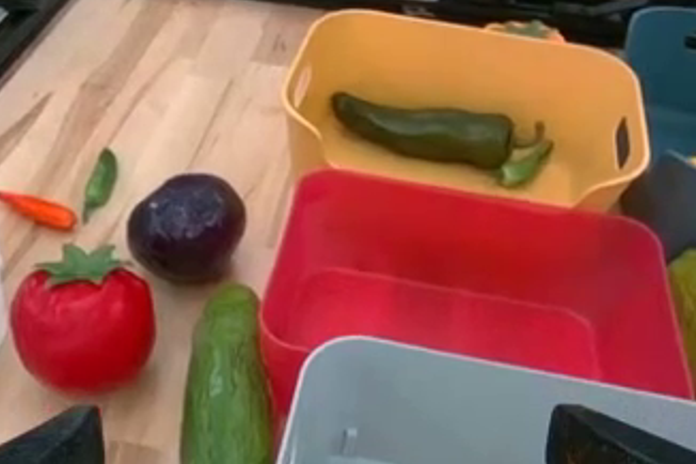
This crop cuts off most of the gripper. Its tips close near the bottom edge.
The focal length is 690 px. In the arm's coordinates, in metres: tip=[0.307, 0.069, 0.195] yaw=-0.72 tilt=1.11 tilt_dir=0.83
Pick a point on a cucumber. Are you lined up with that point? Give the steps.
Cucumber: pixel (223, 432)
Where the gripper would land, going straight down: below the picture
Offset right in the picture ≈ -0.021 m
Offset up in the picture ≈ 0.108 m
Picture right, in the arm's axes = (cos(yaw), sin(yaw)) = (cos(-0.72), sin(-0.72)) = (0.752, -0.659)
Picture up, in the arm's axes = (-sin(yaw), cos(yaw)) = (0.659, 0.752)
Move = offset right × picture right + offset up × picture up = -0.021 × (0.752, -0.659) + 0.108 × (0.659, 0.752) = (0.055, 0.095) m
New position = tip + move = (0.307, 0.069) + (0.055, 0.095) = (0.362, 0.164) m
Length of the move = √(0.055² + 0.095²) = 0.110 m
Lined up (within 0.02 m)? 0.110 ≥ 0.02, so no
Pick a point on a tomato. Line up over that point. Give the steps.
Tomato: pixel (82, 319)
Where the gripper would land, going straight down: below the picture
Offset right in the picture ≈ -0.086 m
Offset up in the picture ≈ 0.154 m
Picture right, in the arm's axes = (cos(yaw), sin(yaw)) = (cos(-0.72), sin(-0.72)) = (0.752, -0.659)
Picture up, in the arm's axes = (-sin(yaw), cos(yaw)) = (0.659, 0.752)
Move = offset right × picture right + offset up × picture up = -0.086 × (0.752, -0.659) + 0.154 × (0.659, 0.752) = (0.037, 0.172) m
New position = tip + move = (0.307, 0.069) + (0.037, 0.172) = (0.344, 0.241) m
Length of the move = √(0.037² + 0.172²) = 0.176 m
Lined up already (within 0.02 m)? 0.176 ≥ 0.02, so no
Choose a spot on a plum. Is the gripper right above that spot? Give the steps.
Plum: pixel (186, 227)
Where the gripper would land, going straight down: below the picture
Offset right in the picture ≈ -0.045 m
Offset up in the picture ≈ 0.227 m
Picture right, in the arm's axes = (cos(yaw), sin(yaw)) = (cos(-0.72), sin(-0.72)) = (0.752, -0.659)
Picture up, in the arm's axes = (-sin(yaw), cos(yaw)) = (0.659, 0.752)
Move = offset right × picture right + offset up × picture up = -0.045 × (0.752, -0.659) + 0.227 × (0.659, 0.752) = (0.116, 0.200) m
New position = tip + move = (0.307, 0.069) + (0.116, 0.200) = (0.423, 0.269) m
Length of the move = √(0.116² + 0.200²) = 0.231 m
Lined up (within 0.02 m)? 0.231 ≥ 0.02, so no
